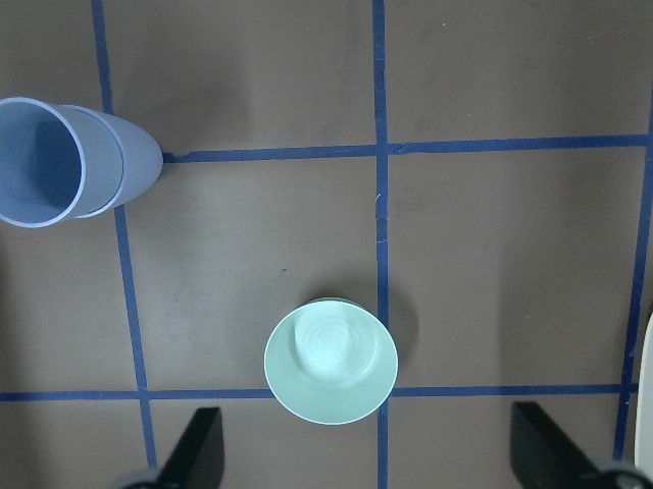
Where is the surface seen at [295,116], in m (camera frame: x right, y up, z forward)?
(-0.029, 0.113, 0.417)

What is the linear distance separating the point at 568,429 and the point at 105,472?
48.0 centimetres

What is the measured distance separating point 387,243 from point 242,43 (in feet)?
0.71

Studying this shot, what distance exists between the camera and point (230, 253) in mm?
446

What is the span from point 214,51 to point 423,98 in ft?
0.60

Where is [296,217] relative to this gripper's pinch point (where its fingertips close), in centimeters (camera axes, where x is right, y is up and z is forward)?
(-4.1, 8.3, 27.5)

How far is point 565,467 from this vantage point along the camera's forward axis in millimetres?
111

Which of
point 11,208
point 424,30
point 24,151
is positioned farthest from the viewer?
point 424,30

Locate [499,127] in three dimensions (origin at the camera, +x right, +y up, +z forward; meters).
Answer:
(0.148, 0.101, 0.412)

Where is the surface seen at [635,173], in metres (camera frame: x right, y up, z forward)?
(0.269, 0.062, 0.415)

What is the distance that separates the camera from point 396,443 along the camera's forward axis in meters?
0.48

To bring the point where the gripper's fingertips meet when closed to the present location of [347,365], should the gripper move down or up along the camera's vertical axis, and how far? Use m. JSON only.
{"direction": "down", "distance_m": 0.060}

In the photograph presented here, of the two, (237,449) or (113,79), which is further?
(237,449)

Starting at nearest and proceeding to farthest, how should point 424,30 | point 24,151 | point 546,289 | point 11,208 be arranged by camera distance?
point 11,208 < point 24,151 < point 424,30 < point 546,289

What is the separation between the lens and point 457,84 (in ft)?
1.33

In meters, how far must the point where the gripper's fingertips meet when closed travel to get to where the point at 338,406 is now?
0.30

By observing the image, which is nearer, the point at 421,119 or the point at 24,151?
the point at 24,151

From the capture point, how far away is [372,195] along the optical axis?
16.87 inches

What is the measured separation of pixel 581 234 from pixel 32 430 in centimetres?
58.1

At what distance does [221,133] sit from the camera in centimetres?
42.3

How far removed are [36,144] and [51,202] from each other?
43 mm

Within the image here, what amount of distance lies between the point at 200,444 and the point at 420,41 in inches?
14.68

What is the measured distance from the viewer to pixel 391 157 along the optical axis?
421mm

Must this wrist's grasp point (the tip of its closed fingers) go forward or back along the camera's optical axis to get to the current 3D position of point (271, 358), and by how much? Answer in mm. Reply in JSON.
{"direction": "forward", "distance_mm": 269}

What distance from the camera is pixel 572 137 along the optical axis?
0.41 metres

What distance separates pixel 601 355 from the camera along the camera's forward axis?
452 millimetres

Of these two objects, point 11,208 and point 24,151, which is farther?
point 24,151
